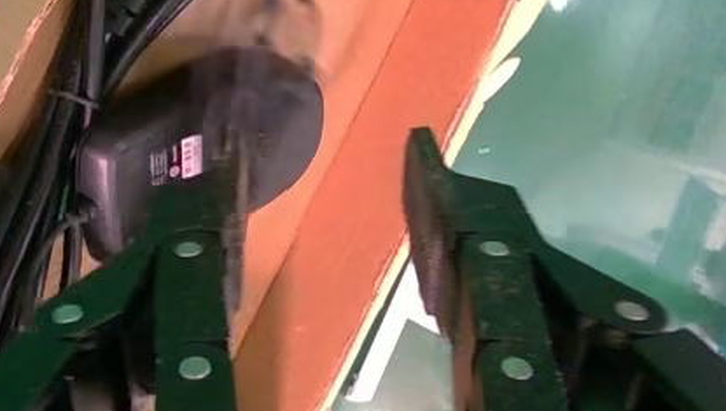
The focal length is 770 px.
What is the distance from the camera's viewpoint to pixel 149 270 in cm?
11.3

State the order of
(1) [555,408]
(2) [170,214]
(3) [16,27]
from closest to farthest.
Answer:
(1) [555,408] < (2) [170,214] < (3) [16,27]

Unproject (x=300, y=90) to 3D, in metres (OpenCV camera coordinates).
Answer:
(-0.026, -0.047, 0.308)

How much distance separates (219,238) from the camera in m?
0.119

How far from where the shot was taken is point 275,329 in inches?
13.70

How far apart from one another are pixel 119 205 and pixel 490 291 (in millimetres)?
167

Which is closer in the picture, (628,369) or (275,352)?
(628,369)

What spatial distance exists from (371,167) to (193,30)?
0.360 ft

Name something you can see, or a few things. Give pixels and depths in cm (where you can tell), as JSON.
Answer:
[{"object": "mouse", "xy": [205, 139], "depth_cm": 27.7}, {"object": "box", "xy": [354, 217], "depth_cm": 34.4}, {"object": "power cord", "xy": [126, 7]}]

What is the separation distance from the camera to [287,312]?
13.69 inches

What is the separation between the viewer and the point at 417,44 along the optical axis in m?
0.352

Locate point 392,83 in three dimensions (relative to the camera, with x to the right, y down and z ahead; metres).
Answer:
(0.013, -0.057, 0.353)

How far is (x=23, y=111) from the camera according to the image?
0.752 feet

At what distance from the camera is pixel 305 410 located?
1.099 ft

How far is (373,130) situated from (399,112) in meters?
0.015

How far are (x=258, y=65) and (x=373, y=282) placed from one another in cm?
10.5

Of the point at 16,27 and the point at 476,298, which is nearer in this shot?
the point at 476,298

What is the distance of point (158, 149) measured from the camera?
0.833ft
